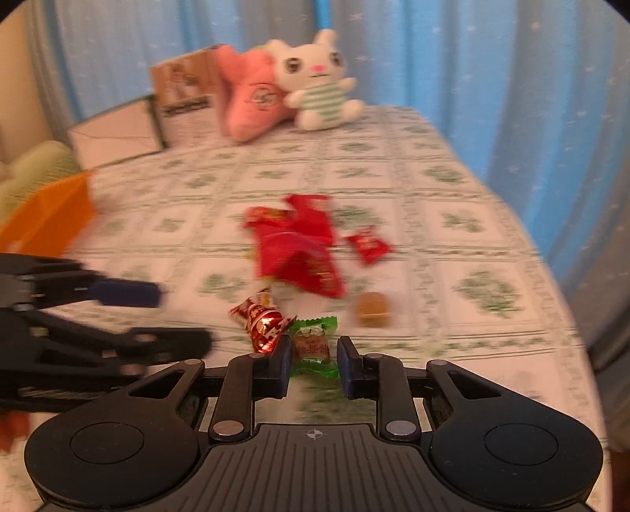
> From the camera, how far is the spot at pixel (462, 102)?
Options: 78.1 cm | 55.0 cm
55.0 cm
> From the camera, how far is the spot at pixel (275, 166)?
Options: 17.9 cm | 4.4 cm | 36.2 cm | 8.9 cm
36.2 cm
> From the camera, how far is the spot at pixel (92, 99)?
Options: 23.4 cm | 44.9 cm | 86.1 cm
86.1 cm
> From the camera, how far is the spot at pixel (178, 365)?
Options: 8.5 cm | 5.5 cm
8.5 cm
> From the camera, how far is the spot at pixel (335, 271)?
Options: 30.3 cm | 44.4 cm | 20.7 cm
20.7 cm
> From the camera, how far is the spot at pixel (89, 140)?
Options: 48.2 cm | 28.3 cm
48.2 cm
